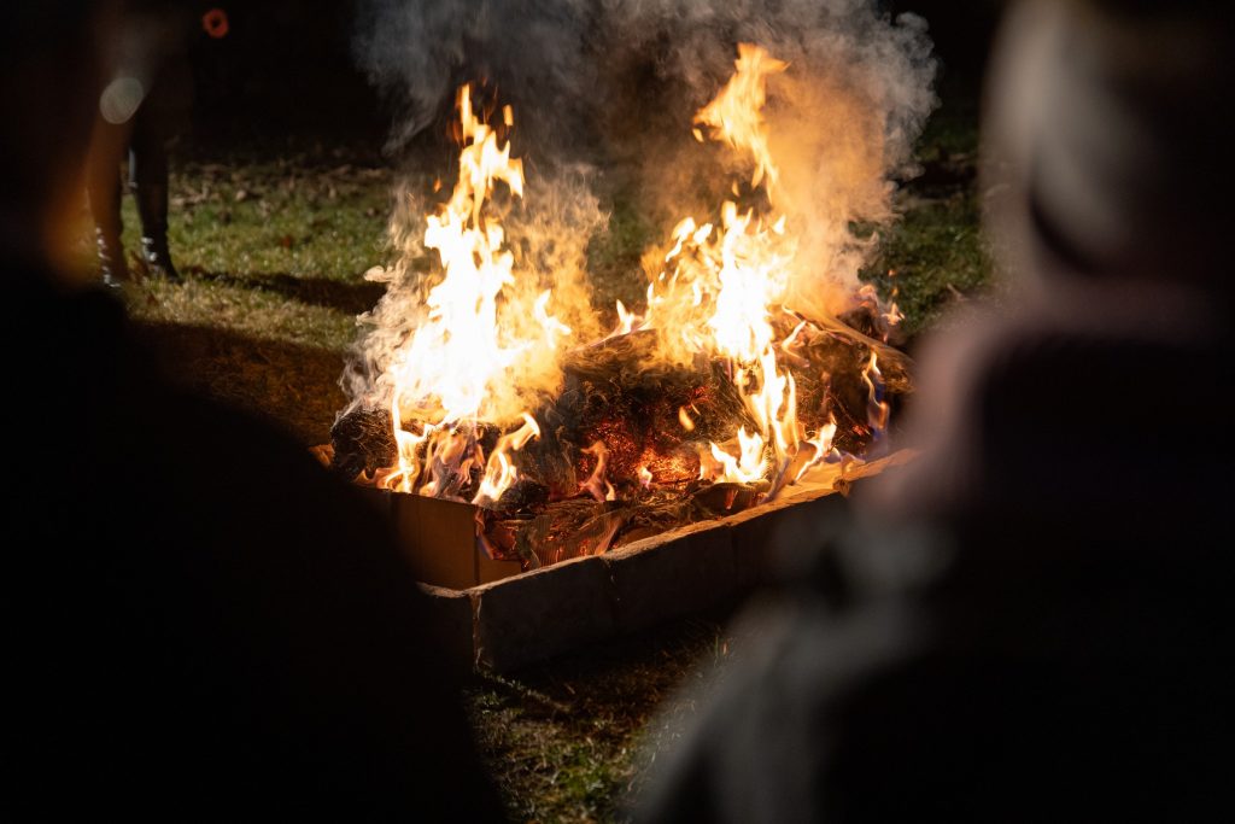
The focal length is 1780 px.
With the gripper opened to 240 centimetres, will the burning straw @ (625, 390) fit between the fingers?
yes

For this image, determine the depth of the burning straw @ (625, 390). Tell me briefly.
Seen from the camera, the burning straw @ (625, 390) lies at a depth of 481.1 centimetres.

